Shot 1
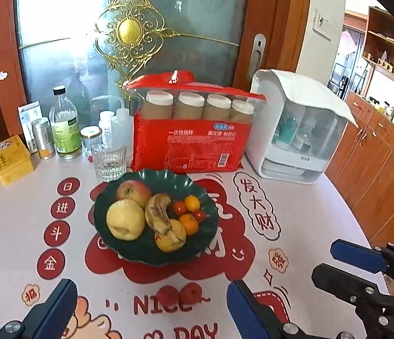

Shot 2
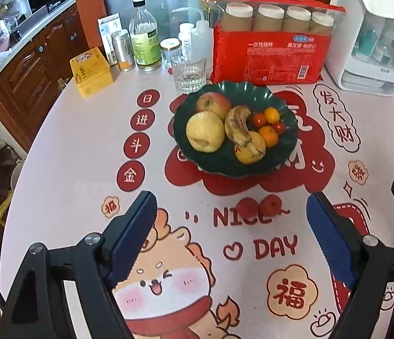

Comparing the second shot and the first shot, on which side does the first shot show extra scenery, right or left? Right
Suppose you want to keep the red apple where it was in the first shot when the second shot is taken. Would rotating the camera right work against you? No
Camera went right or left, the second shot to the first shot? Right
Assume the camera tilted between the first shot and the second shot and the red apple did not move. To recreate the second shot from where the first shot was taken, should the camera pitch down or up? Down
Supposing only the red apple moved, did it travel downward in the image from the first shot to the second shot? No
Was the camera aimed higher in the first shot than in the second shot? Yes
